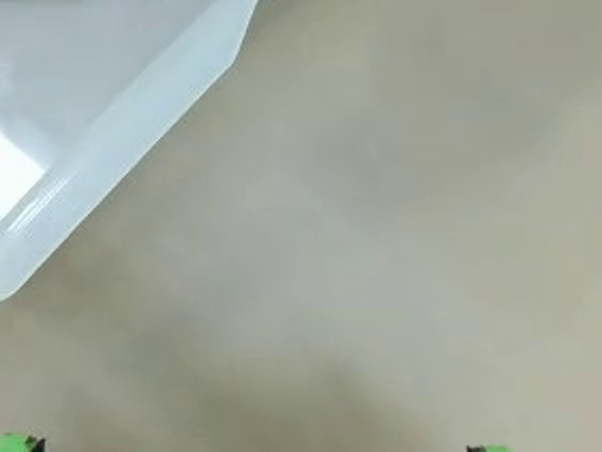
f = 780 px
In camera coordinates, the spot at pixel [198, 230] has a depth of 9 inches.
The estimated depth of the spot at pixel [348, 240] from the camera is 10 inches.
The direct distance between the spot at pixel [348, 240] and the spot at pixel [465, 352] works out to 2 inches.
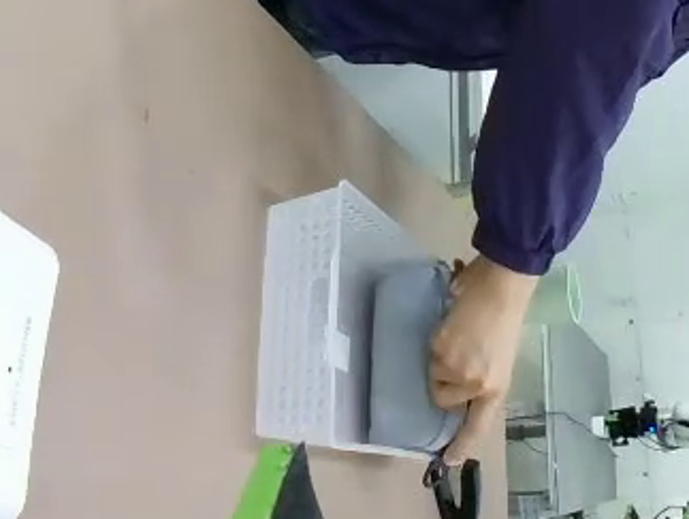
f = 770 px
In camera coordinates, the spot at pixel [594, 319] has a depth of 124 inches.
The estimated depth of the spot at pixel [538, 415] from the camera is 71 inches.
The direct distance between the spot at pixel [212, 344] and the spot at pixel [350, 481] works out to 9 inches.
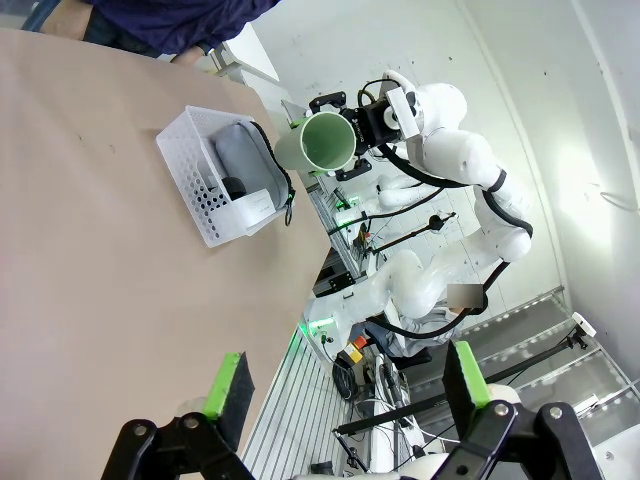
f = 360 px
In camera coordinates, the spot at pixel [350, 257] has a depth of 81 inches.
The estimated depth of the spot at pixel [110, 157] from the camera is 15 inches.
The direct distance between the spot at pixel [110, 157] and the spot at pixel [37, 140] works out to 4 inches.
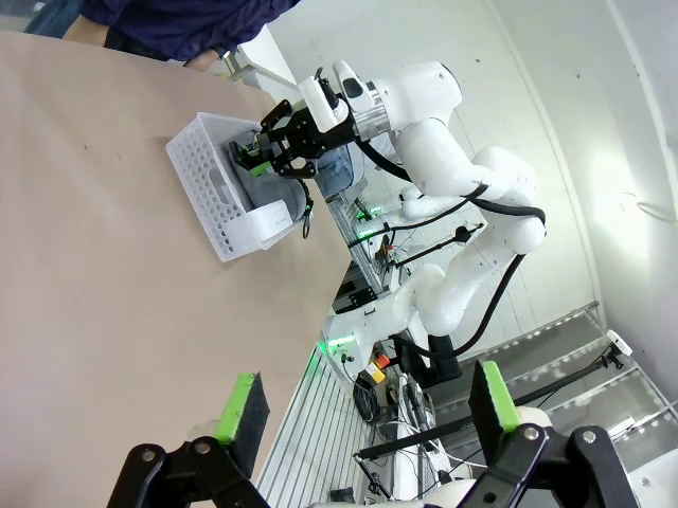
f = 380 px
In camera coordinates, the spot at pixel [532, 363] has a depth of 114 inches.
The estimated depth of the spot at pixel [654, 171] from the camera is 61 inches.
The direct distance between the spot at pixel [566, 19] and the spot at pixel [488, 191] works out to 77 inches.
